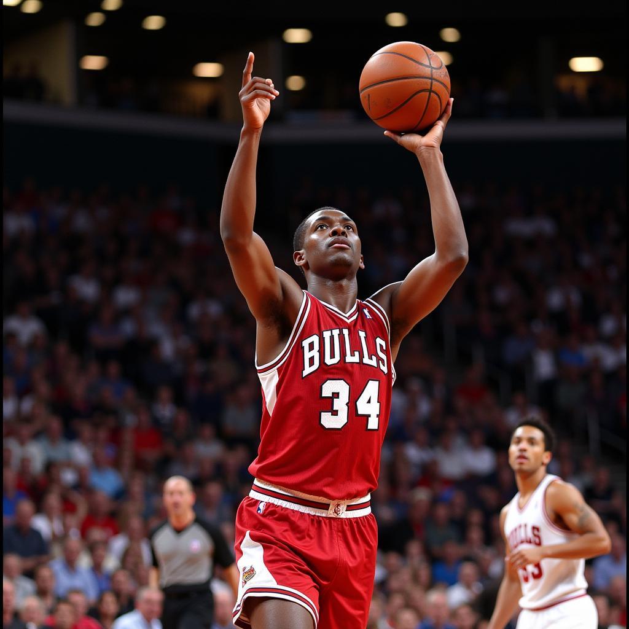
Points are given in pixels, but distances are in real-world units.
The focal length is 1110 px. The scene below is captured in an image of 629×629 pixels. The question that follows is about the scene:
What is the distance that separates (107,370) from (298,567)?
1012 centimetres

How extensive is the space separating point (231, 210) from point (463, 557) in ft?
27.9

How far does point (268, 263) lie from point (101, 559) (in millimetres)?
6546

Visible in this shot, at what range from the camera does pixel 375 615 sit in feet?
30.8

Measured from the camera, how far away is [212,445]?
13.2 meters

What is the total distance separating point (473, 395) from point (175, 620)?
8.64m

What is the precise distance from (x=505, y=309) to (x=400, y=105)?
42.8 feet

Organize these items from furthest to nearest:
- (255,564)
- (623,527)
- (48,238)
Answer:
(48,238) → (623,527) → (255,564)

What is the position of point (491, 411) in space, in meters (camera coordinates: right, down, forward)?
(2.42, 1.33, 15.20)

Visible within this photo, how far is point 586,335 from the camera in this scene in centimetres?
1684

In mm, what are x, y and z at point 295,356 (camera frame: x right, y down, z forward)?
(-74, 166, 4391)

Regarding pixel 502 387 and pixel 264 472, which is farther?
pixel 502 387

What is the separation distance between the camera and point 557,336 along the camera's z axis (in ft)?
55.9

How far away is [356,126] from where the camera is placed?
20.9m

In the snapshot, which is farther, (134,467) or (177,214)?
(177,214)

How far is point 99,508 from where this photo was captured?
36.5 ft

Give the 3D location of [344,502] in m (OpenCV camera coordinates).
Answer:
(0.12, 0.75, 4.43)

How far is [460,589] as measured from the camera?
11.1 meters

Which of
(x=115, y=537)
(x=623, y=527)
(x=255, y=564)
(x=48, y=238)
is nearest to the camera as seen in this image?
(x=255, y=564)

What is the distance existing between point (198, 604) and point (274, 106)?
14135 mm

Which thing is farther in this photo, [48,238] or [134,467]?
[48,238]

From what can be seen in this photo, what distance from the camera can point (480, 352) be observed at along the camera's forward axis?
56.1ft

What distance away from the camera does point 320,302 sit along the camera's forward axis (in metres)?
4.57
